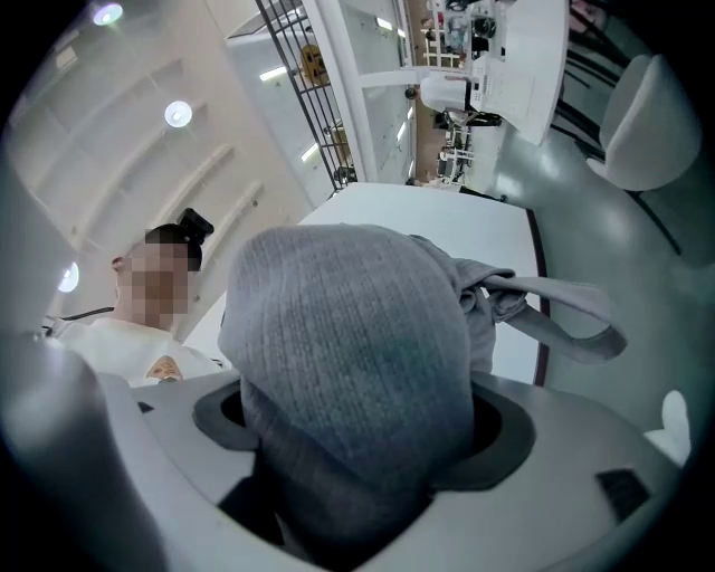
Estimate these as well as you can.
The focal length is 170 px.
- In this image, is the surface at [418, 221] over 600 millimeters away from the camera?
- Yep
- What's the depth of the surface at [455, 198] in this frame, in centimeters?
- 152.0 centimeters
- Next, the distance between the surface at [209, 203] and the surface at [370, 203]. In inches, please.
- 197.0 inches
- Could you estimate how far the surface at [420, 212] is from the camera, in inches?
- 58.0 inches
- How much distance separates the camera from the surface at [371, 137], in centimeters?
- 281.9 centimeters
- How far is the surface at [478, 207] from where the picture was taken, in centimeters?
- 139.0 centimeters
